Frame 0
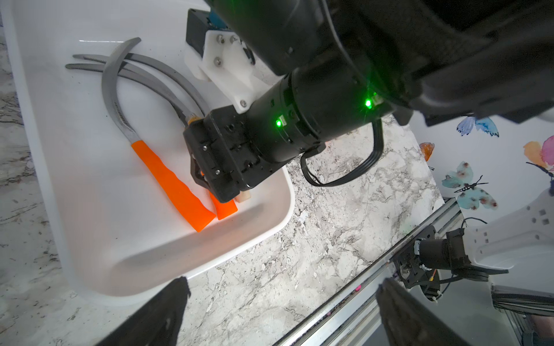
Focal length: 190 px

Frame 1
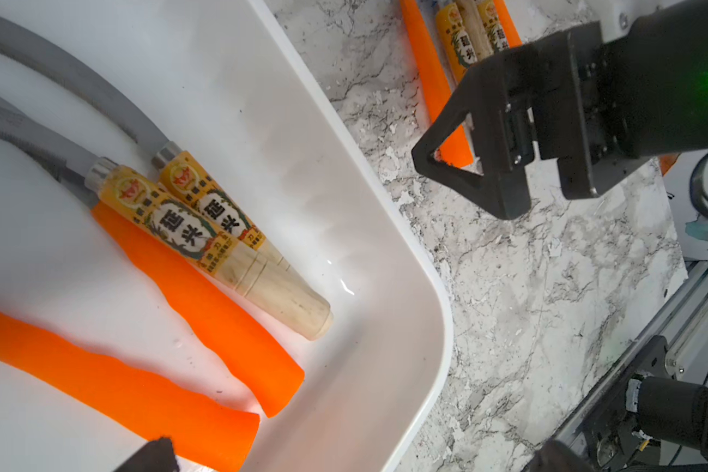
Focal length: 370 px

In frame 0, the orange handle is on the left.
